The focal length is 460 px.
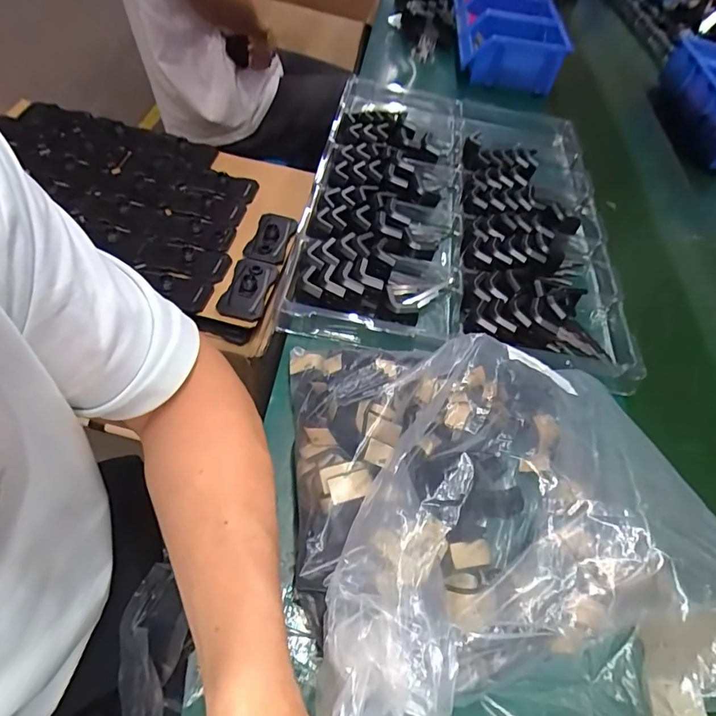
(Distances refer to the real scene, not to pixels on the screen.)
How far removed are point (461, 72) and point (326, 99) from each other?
36.5 centimetres

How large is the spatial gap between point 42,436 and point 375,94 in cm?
69.3

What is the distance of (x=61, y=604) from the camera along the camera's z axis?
0.34 metres

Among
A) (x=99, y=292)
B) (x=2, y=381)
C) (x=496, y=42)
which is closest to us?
(x=2, y=381)

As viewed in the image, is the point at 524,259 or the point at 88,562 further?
the point at 524,259

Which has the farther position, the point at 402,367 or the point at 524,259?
the point at 524,259

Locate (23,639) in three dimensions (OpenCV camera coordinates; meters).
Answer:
(-0.231, 0.194, 0.316)

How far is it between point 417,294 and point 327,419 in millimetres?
207

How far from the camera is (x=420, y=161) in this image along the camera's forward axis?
0.60 metres

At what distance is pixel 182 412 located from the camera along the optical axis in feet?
1.03

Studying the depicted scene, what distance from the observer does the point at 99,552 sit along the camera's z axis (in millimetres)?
362

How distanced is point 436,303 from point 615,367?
193mm

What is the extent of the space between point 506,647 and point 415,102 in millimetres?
745

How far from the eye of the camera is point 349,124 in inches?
24.63

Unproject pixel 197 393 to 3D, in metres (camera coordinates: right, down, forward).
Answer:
(-0.112, 0.025, 0.320)

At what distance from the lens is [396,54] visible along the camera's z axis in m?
0.84

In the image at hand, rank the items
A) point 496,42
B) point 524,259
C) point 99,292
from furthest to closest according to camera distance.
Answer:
point 496,42 → point 524,259 → point 99,292

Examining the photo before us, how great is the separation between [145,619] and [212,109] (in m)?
0.92

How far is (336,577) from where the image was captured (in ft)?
0.91

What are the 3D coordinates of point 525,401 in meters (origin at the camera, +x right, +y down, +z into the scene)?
(0.138, 0.036, 0.377)

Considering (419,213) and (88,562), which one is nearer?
(88,562)

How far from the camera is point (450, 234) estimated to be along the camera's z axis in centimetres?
56.5

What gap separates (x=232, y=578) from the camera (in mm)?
251
